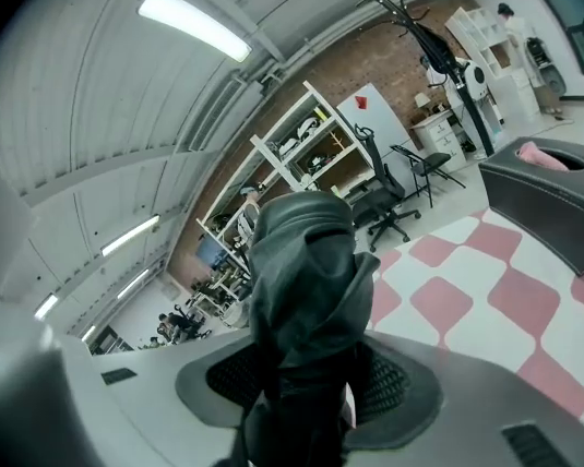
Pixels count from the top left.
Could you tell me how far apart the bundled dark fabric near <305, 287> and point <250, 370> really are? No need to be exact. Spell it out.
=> six centimetres
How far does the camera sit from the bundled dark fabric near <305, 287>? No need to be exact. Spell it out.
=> seven centimetres
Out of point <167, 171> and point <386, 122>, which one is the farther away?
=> point <167, 171>
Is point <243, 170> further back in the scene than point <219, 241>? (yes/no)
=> no
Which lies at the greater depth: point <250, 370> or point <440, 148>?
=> point <440, 148>
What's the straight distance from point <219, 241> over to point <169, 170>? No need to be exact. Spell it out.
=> one hundred sixty-seven centimetres
